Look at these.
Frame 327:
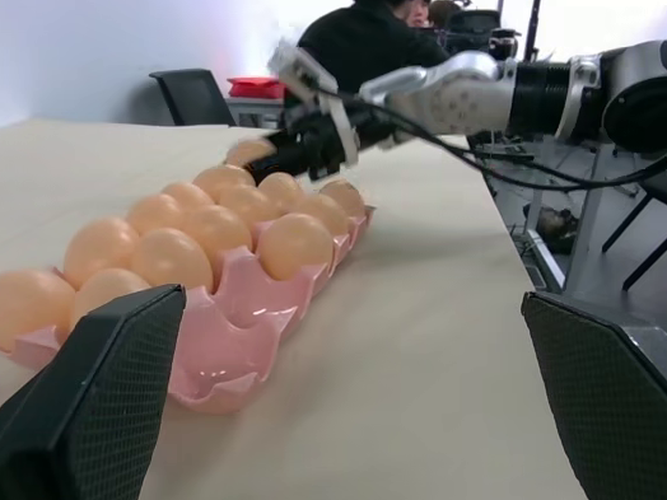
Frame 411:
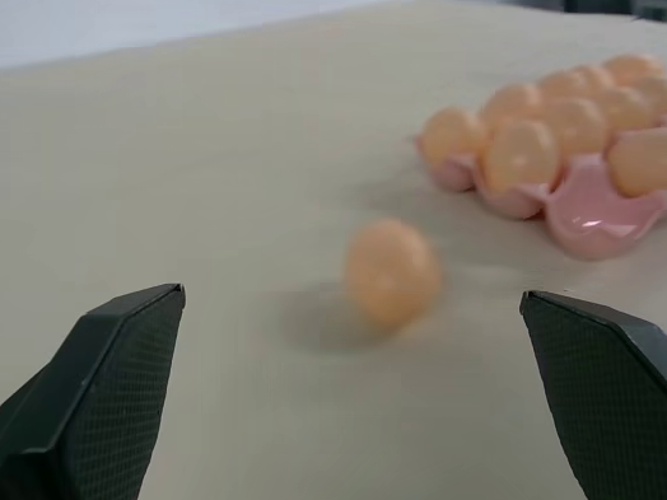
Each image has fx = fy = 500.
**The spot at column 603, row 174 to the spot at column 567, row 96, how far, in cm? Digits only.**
8.0

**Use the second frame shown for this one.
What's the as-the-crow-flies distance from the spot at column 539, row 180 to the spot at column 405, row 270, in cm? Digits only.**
11.5

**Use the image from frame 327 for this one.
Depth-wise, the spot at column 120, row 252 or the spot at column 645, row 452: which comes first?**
spot at column 645, row 452

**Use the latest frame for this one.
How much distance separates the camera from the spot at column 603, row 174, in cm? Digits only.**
26.4

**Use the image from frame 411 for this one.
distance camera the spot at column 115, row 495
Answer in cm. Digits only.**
6.6

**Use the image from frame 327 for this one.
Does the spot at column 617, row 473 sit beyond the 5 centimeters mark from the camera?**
Yes

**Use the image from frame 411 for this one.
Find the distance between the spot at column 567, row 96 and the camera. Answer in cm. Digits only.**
31.9

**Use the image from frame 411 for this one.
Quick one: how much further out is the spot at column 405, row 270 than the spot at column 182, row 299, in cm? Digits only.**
9.7

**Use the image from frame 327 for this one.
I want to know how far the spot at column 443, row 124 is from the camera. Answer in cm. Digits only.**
39.0

